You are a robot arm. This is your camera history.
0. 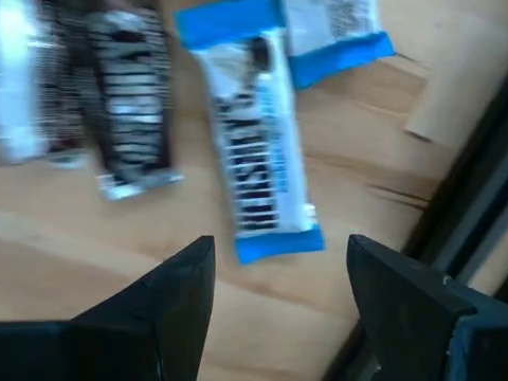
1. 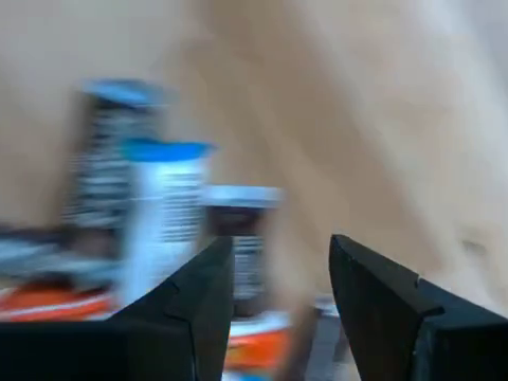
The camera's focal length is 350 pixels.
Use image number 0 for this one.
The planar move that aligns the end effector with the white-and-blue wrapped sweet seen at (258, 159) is 9 mm to the left and 23 mm up.
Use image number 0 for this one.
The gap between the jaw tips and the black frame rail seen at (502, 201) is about 87 mm.
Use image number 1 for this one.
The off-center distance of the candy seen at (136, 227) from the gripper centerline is 60 mm to the left.
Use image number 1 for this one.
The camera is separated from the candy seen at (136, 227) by 145 mm.
